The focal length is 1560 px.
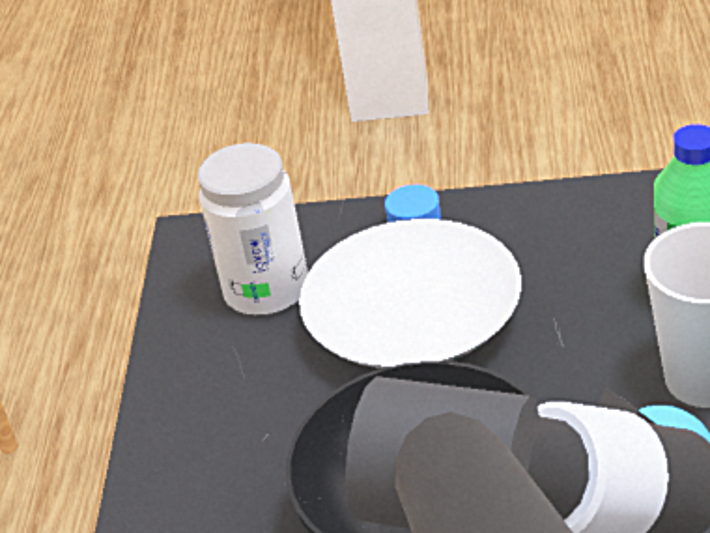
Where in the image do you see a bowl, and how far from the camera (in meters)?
(410,292), 1.187 meters

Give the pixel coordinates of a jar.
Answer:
(253, 229)

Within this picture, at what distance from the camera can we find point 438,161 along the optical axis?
2.907 metres

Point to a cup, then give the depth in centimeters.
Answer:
(707, 330), 100.1 centimeters

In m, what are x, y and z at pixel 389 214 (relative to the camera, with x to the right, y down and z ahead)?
(0.028, -0.042, 1.239)

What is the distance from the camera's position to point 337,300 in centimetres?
117.8

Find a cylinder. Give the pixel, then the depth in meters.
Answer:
(411, 204), 1.240 meters

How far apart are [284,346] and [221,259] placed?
3.19 inches

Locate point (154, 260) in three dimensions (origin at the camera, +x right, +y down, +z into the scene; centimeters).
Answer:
(-16.3, -0.5, 126.7)

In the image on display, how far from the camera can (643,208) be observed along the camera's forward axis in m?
1.233

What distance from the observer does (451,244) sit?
1.197 metres

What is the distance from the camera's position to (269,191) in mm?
1128

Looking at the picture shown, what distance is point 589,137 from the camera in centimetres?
290.1

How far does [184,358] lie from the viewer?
1.171m

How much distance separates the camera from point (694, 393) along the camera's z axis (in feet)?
3.451
